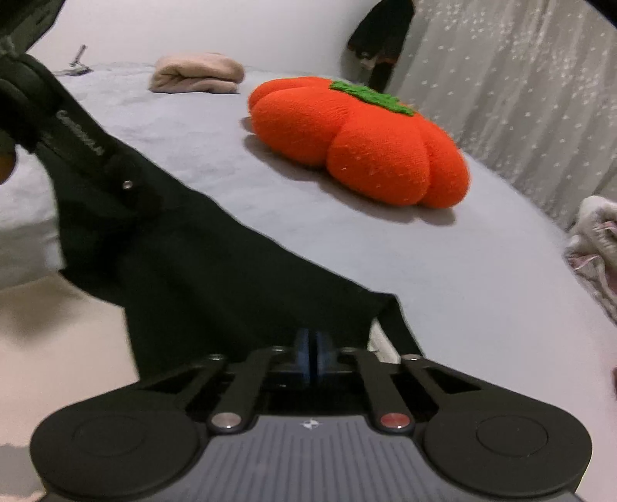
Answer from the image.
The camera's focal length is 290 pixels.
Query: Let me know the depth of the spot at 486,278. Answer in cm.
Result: The spot at 486,278 sits about 30.3 cm away.
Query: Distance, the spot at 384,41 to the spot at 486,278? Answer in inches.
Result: 91.1 in
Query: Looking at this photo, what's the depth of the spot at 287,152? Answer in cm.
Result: 33.2 cm from the camera.
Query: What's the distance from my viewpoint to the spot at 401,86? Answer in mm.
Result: 1977 mm.
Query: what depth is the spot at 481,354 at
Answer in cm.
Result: That's 20.7 cm.
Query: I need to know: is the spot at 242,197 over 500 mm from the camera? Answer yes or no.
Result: No
